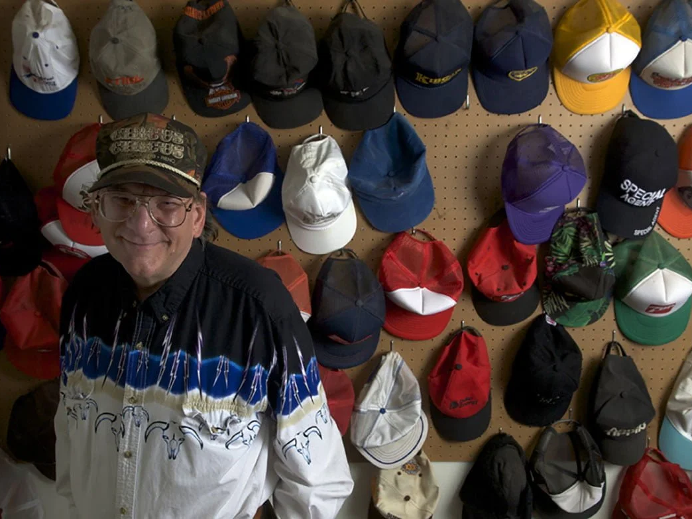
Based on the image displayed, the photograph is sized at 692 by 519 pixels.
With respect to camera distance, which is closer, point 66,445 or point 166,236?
point 166,236

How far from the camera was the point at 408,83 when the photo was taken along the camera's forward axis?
176 cm

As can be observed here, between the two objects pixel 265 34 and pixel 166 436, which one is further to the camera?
pixel 265 34

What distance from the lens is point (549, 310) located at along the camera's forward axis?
1915mm

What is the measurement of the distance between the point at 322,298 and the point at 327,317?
0.21 ft

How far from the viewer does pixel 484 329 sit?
6.37ft

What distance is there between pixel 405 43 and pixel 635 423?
1456 millimetres

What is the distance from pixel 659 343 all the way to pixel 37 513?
224 centimetres

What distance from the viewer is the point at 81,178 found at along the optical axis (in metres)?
1.65

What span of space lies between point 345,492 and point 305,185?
2.92 feet

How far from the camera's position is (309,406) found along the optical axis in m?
1.01

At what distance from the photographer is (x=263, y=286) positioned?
38.2 inches

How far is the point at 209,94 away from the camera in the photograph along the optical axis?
1.72 metres

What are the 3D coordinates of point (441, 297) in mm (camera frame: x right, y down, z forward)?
(305, 124, 1819)

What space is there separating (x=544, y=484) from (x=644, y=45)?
147 centimetres

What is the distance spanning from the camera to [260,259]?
5.94 ft

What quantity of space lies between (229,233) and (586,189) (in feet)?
3.87

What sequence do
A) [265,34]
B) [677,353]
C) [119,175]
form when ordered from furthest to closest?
[677,353] → [265,34] → [119,175]

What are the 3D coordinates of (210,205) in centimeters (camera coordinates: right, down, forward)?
(-42, -17, 173)

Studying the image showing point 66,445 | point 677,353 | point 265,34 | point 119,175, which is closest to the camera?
point 119,175

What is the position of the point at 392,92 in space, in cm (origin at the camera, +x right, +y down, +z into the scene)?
(14, -52, 176)

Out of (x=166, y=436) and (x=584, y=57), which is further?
(x=584, y=57)

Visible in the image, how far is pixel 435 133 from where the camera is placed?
182cm
